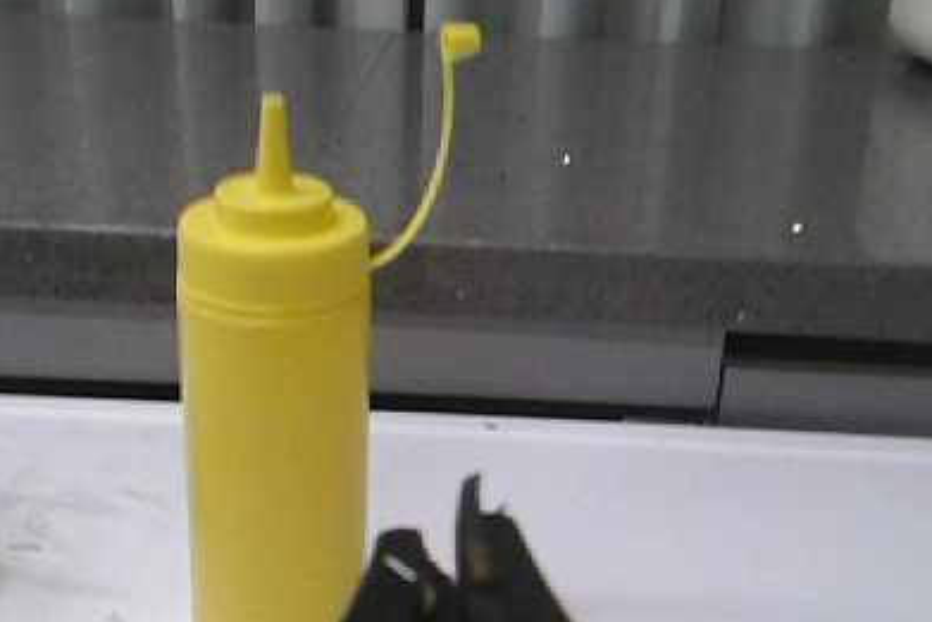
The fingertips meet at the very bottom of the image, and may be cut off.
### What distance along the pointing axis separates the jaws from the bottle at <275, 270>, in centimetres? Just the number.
23.6

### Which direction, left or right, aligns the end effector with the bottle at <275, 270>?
left

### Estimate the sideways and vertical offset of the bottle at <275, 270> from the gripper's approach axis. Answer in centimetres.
left: 5.1, then down: 4.7

